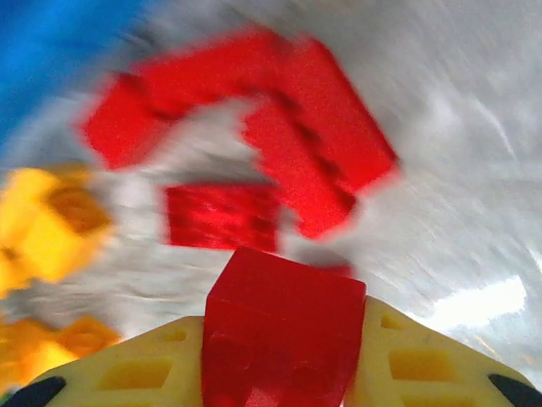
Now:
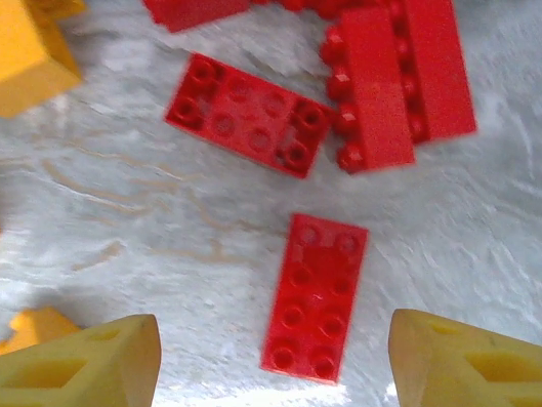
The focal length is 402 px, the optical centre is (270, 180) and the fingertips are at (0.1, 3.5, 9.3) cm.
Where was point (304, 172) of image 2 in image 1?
[277, 247]
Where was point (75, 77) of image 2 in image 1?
[108, 226]
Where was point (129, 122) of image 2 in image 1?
[158, 240]
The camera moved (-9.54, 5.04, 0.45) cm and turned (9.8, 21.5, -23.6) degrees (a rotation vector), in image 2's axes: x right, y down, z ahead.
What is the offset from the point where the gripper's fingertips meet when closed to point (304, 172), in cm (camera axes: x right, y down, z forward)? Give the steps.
Match in image 1: (277, 247)
Lens distortion: small
With the camera's turn undone = (277, 247) rotated by (-9.8, -21.5, 23.6) degrees = (73, 291)
Parallax in x = 73 − 304 = -231 px
Pixels from centre = 73 − 270 = -197 px
Depth = (focal length × move right − pixels from centre × move ahead) ÷ parallax = (402 × (-9.54) − (-197) × 0.45) ÷ (-231) = (-3835.08 − (-88.65)) ÷ (-231) = -3746.43 ÷ (-231) = 16.2 cm
Right of the camera = (x − centre x) × depth ÷ focal length = (304 − 270) × 16.2 ÷ 402 = 1.4 cm
Down from the camera = (y − centre y) × depth ÷ focal length = (172 − 180) × 16.2 ÷ 402 = -0.3 cm
From the fingertips = (right, down, depth) − fingertips = (1.4, -0.3, 16.2) − (0.1, 3.5, 9.3) = (1.3, -3.8, 6.9) cm
Between the fingers? no
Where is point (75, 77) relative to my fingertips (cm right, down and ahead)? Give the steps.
Match in image 1: (108, 226)
Lens distortion: small
With the camera's turn undone = (108, 226) rotated by (-9.8, -21.5, 23.6) degrees = (-138, 191)
Parallax in x = -138 − 75 = -213 px
Pixels from centre = -138 − 270 = -408 px
Depth = (focal length × move right − pixels from centre × move ahead) ÷ parallax = (402 × (-9.54) − (-408) × 0.45) ÷ (-213) = (-3835.08 − (-183.6)) ÷ (-213) = -3651.48 ÷ (-213) = 17.1 cm
Right of the camera ≈ -8.5 cm
Down from the camera ≈ -4.5 cm
From the fingertips = (right, down, depth) − fingertips = (-8.5, -4.5, 17.1) − (0.1, 3.5, 9.3) = (-8.6, -8.0, 7.8) cm
Between the fingers? no
